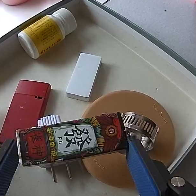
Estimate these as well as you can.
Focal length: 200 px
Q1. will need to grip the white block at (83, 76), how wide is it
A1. ~0.024 meters

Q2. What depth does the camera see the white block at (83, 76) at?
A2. ~0.191 meters

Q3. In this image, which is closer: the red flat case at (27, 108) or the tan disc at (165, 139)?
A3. The tan disc

